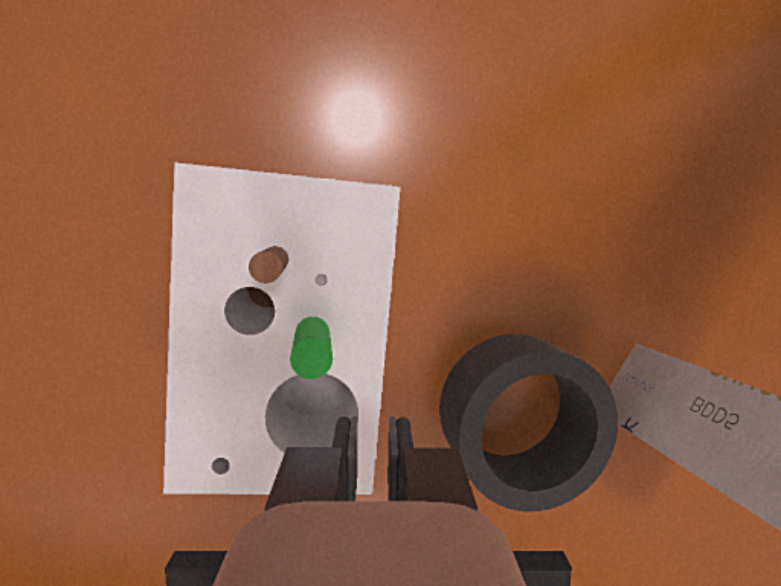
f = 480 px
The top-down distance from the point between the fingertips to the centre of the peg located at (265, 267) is 7.1 cm.
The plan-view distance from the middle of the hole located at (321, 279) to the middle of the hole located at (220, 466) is 10.5 cm.
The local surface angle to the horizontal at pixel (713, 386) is 90 deg.
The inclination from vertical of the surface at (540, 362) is 90 deg.
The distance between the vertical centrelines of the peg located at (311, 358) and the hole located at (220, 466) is 8.0 cm.
